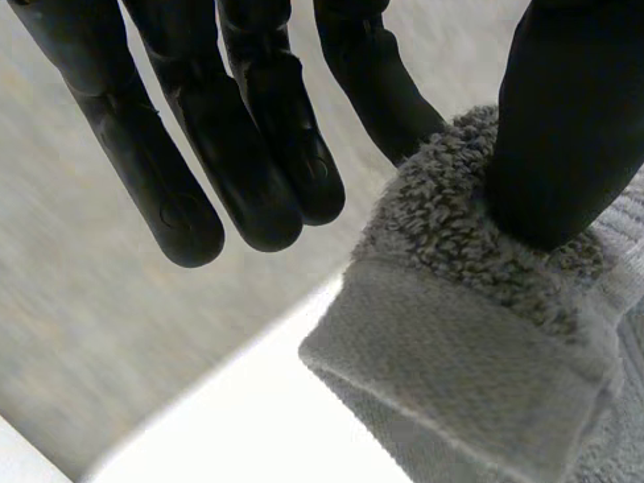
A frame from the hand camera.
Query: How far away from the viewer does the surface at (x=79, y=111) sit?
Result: 628 millimetres
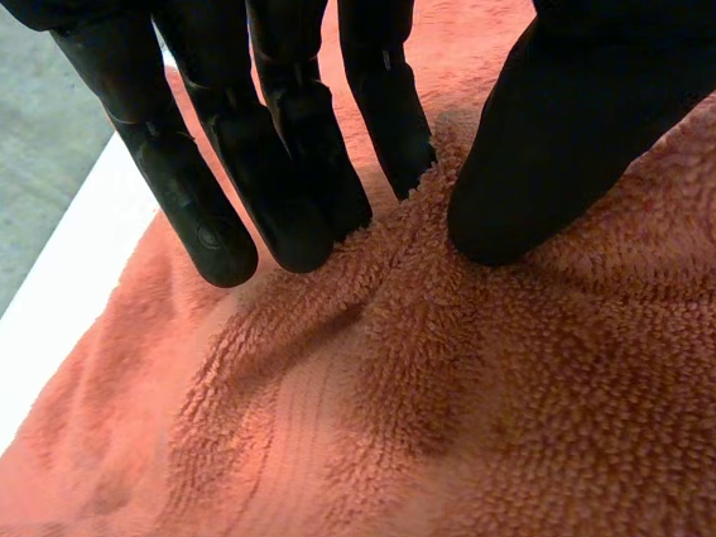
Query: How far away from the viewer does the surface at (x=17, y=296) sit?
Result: 462 millimetres
